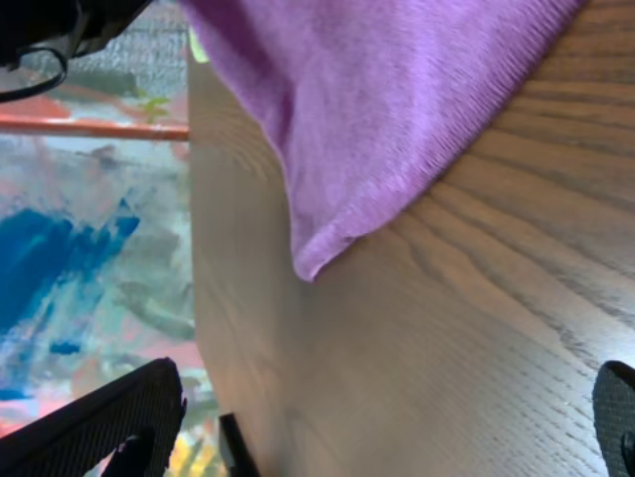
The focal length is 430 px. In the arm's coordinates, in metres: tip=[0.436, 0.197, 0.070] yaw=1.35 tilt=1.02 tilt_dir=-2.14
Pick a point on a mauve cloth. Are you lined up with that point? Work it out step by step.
Mauve cloth: at (373, 81)
Where the gripper would land, going straight down: (591, 328)
Offset right in the image ≈ -0.126 m
Offset up in the image ≈ 0.098 m
Image right, in the arm's axes = (cos(yaw), sin(yaw)) = (cos(1.35), sin(1.35)) = (0.219, 0.976)
Image up, in the arm's axes = (-sin(yaw), cos(yaw)) = (-0.976, 0.219)
Move = offset right × image right + offset up × image up = -0.126 × (0.219, 0.976) + 0.098 × (-0.976, 0.219) = (-0.123, -0.102) m
New position = tip + move = (0.436, 0.197) + (-0.123, -0.102) = (0.313, 0.095) m
Distance to move = √((-0.123)² + (-0.102)²) = 0.160 m
Lined up (within 0.02 m)? 0.160 ≥ 0.02, so no
